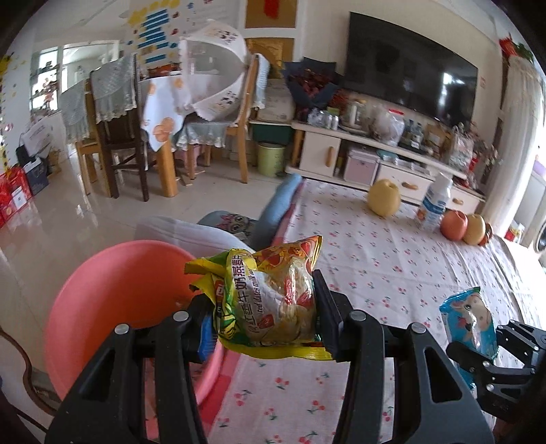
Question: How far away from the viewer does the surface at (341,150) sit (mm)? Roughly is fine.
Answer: 1344 mm.

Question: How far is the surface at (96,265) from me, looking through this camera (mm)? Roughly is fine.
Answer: 191 mm.

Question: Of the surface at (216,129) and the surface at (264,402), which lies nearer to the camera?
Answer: The surface at (264,402).

